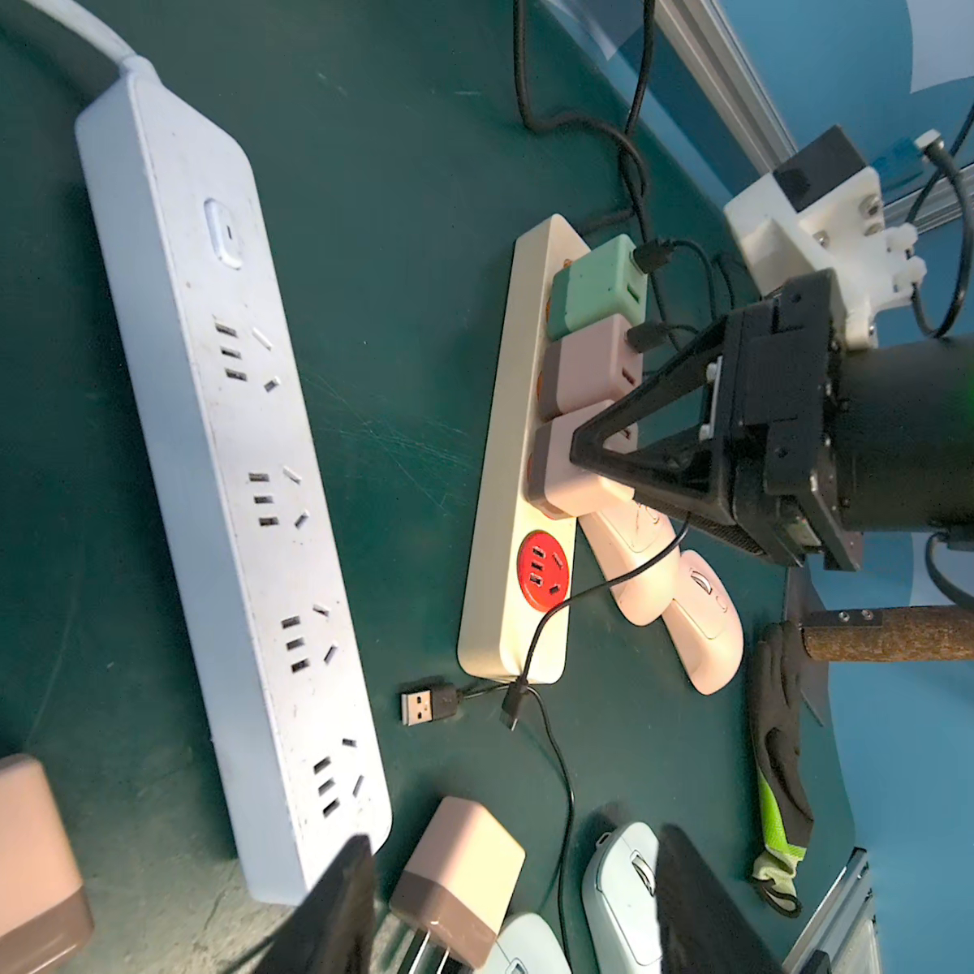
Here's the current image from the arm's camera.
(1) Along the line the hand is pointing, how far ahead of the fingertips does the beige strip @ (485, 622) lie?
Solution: 13.8 cm
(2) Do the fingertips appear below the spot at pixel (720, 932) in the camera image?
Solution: no
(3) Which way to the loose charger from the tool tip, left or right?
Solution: left
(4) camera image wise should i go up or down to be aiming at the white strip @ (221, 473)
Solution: up
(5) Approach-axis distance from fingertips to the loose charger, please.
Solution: 6.7 cm
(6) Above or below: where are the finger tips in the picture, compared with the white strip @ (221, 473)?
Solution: below
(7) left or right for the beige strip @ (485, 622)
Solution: left
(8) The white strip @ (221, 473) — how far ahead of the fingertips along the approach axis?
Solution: 8.0 cm
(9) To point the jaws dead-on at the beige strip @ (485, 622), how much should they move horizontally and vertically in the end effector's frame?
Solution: left: 1.4 cm, down: 5.9 cm
